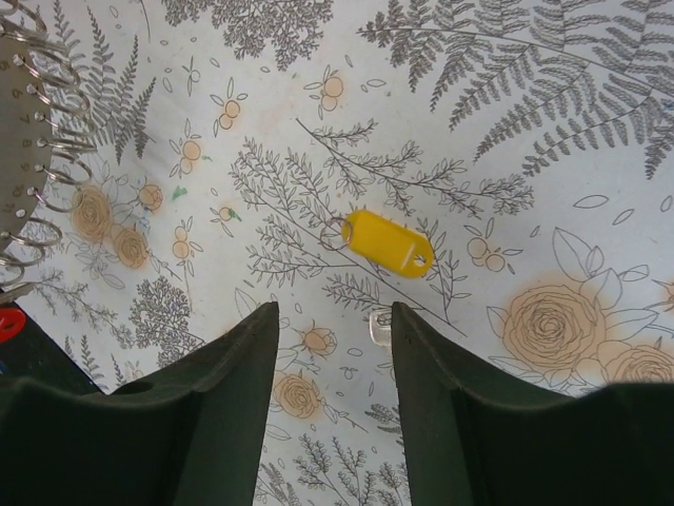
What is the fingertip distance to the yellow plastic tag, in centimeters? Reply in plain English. roughly 6.6 cm
